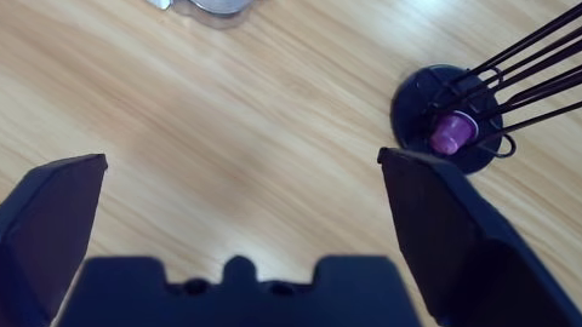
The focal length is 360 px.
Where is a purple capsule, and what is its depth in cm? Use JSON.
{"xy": [450, 127], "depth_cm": 30.1}
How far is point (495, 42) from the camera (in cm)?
37.1
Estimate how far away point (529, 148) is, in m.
0.356
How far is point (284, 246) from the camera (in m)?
0.316
